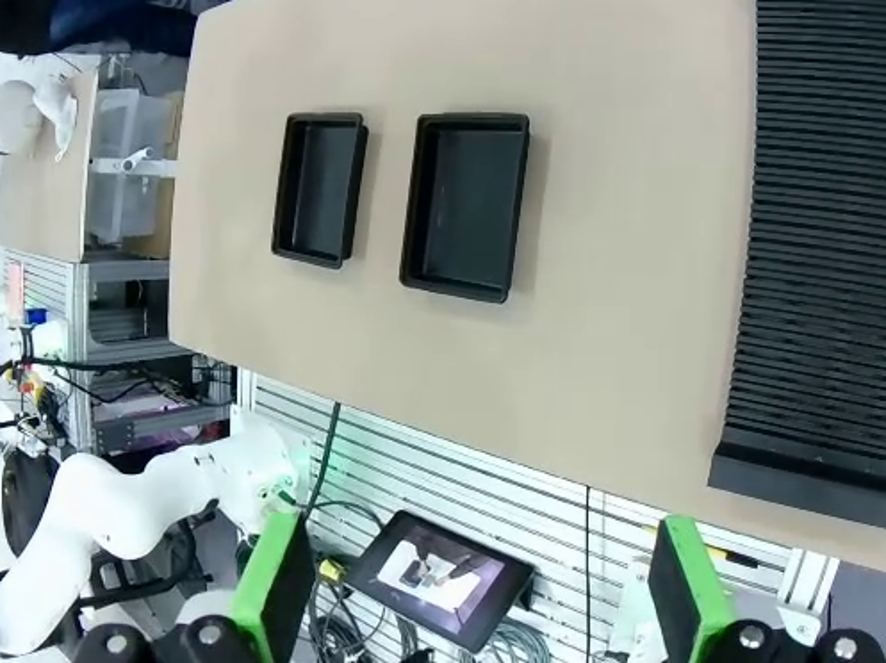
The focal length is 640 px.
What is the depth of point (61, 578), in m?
0.756
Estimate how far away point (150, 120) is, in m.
1.907
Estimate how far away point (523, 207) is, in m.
0.639
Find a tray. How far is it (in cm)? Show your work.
Position in the image: (466, 182)
Endpoints: (453, 294), (474, 115)
Size in the image = √((474 − 453)² + (294 − 115)²) = 180 px
Real size ≈ 18.9 cm
Distance from the camera = focal length × real size / size in the image = 640 × 18.9 / 180 = 67.2 cm
